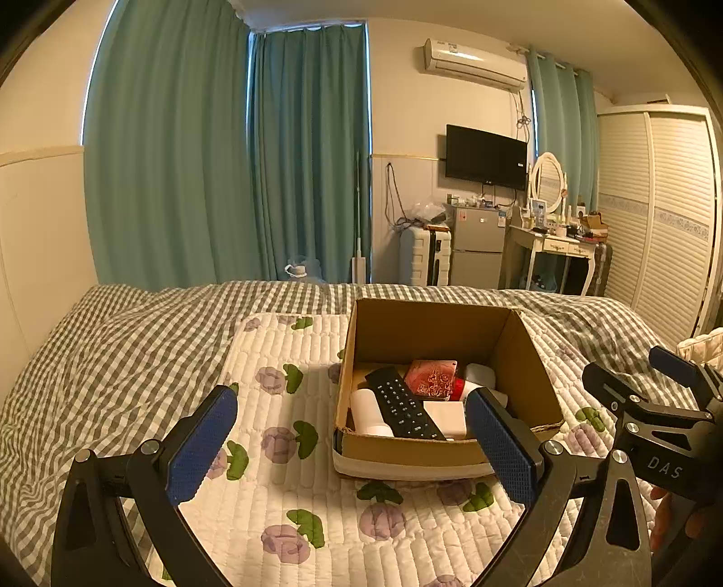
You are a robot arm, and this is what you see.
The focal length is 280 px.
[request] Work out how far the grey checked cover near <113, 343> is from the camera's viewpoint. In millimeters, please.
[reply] Approx. 287mm.
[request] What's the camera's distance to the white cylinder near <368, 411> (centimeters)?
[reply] Approx. 29.2cm.
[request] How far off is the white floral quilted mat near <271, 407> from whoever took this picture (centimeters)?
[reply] Approx. 31.5cm.
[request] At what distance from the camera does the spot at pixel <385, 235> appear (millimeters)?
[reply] Approx. 2116mm.
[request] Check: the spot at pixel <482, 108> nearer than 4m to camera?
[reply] Yes.
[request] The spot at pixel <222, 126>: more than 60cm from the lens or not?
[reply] Yes.
